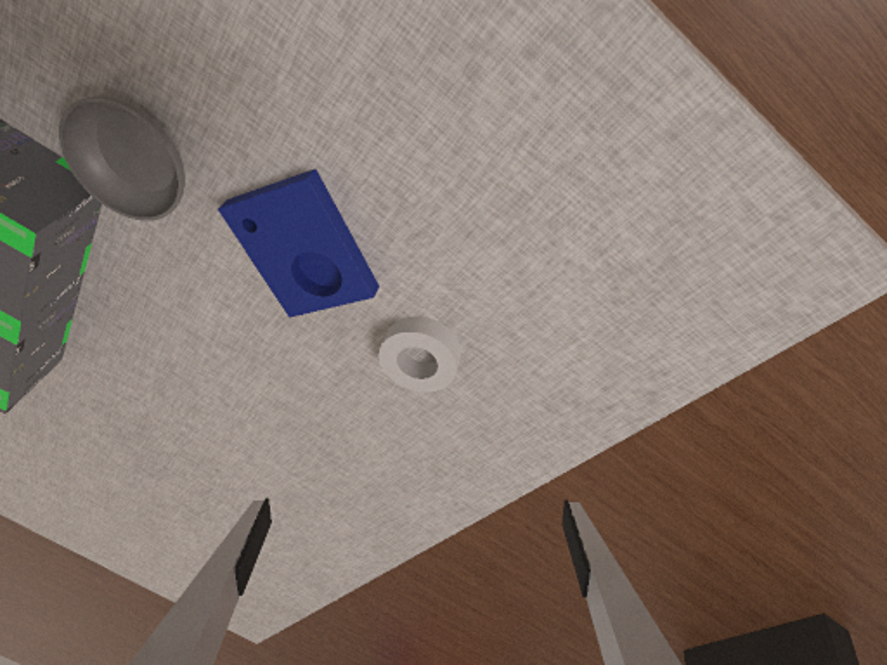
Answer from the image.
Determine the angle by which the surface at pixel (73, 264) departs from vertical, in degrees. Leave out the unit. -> 0
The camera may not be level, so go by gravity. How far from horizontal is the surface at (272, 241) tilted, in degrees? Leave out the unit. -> 0
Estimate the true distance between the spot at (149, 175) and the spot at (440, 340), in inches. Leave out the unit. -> 9.1
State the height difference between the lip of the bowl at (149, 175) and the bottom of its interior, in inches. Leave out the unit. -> 0.7
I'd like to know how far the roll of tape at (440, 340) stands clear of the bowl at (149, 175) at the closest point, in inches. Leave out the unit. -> 6.6
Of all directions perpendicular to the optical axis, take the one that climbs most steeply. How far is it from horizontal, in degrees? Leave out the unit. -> 41
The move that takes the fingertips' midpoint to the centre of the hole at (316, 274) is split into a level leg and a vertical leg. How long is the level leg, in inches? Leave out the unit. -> 6.9
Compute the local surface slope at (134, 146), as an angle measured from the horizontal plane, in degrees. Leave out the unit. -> 0
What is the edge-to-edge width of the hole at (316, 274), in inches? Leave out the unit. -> 1.5
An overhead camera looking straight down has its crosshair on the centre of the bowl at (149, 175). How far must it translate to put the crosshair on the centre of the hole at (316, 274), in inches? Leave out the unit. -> 5.6
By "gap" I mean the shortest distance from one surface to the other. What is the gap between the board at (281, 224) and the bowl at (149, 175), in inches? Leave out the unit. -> 0.9
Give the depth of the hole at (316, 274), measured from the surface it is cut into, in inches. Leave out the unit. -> 0.5
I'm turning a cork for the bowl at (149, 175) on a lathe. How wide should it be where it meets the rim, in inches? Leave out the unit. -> 3.1
